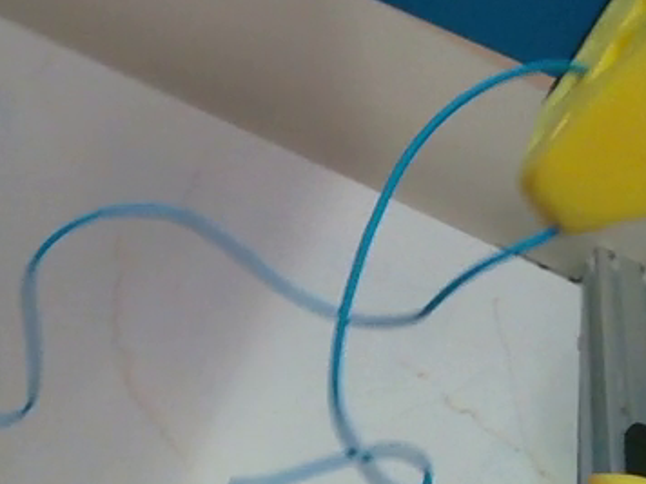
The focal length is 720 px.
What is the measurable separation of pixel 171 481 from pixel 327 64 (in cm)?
40.7

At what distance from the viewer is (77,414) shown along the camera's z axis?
1.198 feet

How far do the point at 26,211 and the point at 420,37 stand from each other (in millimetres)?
349

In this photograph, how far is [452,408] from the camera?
1.506 ft

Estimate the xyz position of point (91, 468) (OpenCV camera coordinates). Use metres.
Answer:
(-0.115, 0.113, 0.345)

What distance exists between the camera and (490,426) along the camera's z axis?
1.502ft

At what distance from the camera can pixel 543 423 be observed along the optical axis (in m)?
0.48

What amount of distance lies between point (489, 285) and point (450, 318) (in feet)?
0.20

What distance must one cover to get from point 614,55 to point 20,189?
1.396 feet

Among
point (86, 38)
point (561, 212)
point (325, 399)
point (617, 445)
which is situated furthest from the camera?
point (86, 38)

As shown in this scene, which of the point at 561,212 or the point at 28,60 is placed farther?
the point at 28,60

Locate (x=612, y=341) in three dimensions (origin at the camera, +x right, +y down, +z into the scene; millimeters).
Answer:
(223, 77, 566)

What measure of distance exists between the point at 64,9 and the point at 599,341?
565 millimetres

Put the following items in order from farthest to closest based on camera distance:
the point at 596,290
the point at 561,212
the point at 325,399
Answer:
1. the point at 596,290
2. the point at 325,399
3. the point at 561,212

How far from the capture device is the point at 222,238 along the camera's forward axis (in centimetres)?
50.7

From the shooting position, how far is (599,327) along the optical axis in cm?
57.6

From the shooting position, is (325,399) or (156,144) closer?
(325,399)

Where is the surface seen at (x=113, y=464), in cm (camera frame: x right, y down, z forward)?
(-10.6, 11.2, 35.1)

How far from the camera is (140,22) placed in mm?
663

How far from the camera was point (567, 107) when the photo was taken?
14.1cm

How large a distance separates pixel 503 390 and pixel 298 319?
146 millimetres

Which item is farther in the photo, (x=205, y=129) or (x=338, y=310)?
(x=205, y=129)

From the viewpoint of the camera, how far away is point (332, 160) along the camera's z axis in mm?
690
